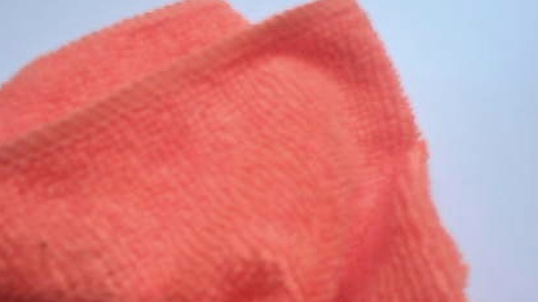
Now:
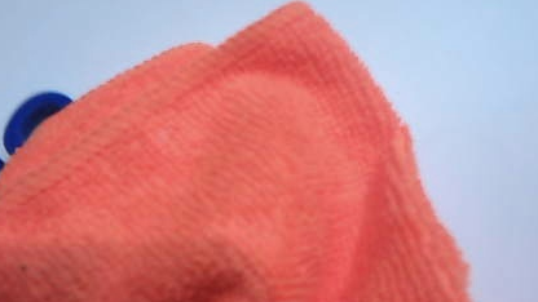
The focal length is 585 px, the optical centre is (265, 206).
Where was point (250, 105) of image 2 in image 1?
moved
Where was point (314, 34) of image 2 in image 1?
moved
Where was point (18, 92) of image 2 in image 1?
out of view
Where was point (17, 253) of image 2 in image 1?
moved
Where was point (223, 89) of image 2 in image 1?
moved
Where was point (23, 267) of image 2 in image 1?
moved
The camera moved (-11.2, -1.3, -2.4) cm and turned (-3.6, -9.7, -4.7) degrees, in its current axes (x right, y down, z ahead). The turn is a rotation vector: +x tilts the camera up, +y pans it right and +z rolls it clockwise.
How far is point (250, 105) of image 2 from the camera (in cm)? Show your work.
Same point in image 1: it moved, so can't triangulate
Depth ≈ 11.7 cm
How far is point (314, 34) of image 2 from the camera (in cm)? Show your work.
Same point in image 1: it moved, so can't triangulate
Depth ≈ 12.3 cm
